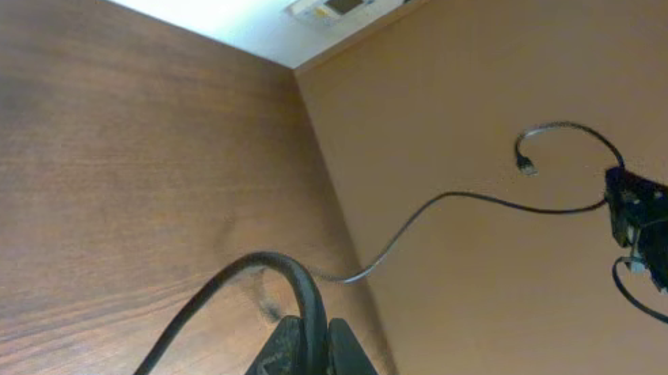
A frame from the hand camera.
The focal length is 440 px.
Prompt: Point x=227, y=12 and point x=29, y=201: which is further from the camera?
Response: Point x=227, y=12.

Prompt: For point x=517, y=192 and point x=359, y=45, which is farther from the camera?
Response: Point x=359, y=45.

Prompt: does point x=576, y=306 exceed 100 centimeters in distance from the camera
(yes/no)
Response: No.

